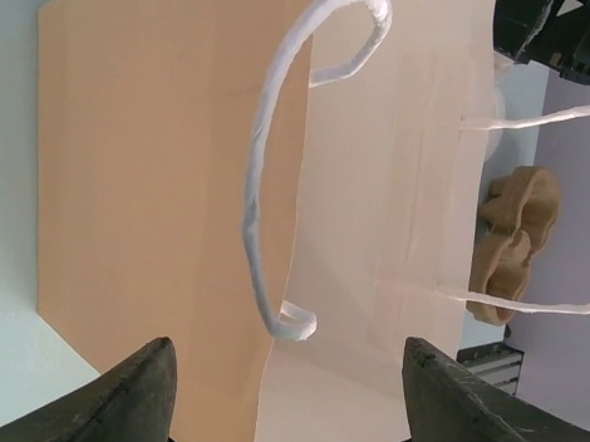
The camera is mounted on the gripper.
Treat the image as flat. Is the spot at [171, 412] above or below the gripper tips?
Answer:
below
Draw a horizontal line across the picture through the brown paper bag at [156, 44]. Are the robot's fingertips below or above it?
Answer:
below
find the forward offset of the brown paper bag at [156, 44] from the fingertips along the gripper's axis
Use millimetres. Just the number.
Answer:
146
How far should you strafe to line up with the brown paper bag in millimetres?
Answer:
58 to the left
